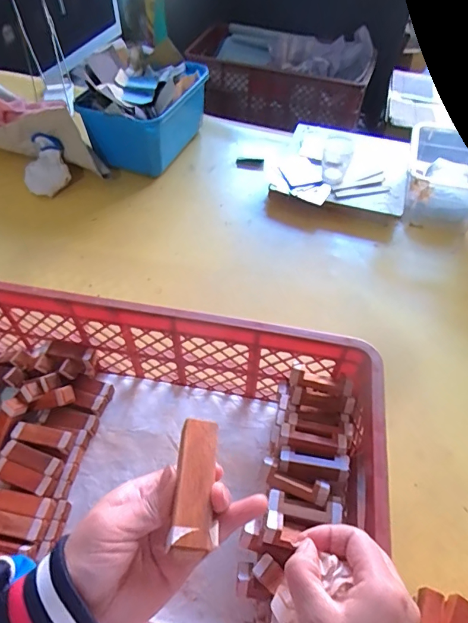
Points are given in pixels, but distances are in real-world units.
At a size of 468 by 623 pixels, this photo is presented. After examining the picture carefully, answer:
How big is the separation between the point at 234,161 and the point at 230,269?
37.9 centimetres

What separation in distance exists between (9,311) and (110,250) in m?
0.303

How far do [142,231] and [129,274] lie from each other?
117 mm

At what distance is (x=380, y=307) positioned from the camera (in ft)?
2.504

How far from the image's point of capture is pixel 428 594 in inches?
18.89

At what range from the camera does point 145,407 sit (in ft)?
2.050

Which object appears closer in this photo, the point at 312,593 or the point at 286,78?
the point at 312,593

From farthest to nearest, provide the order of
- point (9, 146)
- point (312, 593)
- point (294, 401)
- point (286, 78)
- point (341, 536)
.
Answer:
1. point (286, 78)
2. point (9, 146)
3. point (294, 401)
4. point (341, 536)
5. point (312, 593)

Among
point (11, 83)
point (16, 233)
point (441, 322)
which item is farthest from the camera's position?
point (11, 83)

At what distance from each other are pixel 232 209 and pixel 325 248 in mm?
225

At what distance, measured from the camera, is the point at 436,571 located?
0.509 m

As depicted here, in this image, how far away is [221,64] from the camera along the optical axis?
143.0 cm

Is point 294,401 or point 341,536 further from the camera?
point 294,401

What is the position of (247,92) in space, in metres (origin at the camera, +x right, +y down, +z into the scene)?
(0.049, -0.769, 1.464)

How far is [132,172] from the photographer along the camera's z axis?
98.6 cm

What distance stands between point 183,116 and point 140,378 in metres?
0.665

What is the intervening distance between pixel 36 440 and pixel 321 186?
2.405 feet

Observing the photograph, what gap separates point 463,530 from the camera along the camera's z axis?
542 mm

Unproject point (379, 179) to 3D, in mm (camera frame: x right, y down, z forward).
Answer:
(332, -301, 952)

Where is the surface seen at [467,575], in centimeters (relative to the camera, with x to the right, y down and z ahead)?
(28.3, 32.1, 50.7)

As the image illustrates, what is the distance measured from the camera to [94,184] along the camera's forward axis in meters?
0.933

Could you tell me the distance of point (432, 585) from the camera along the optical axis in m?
0.496

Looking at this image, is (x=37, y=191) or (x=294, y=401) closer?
(x=294, y=401)
